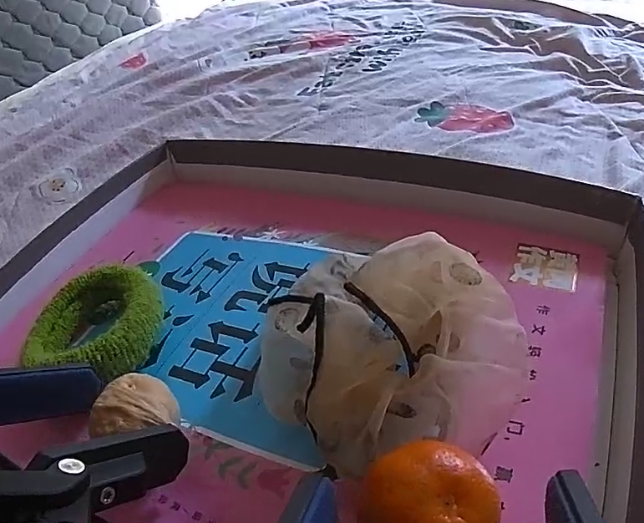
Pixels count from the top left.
Query: closer one? point (225, 393) / point (408, 382)
Result: Point (408, 382)
Query: How far is point (570, 134) from where the picture was taken?
Result: About 35.2 centimetres
Query: which of point (185, 122) and point (302, 429) does the camera see from farther away
Result: Point (185, 122)
Query: Report the depth value at point (199, 200).
Result: About 32.1 centimetres
Query: For the log: distance between point (302, 429) and point (218, 469)?
Result: About 3.3 centimetres
Query: Could you estimate how far point (218, 469) is from the camera?
Result: About 16.0 centimetres
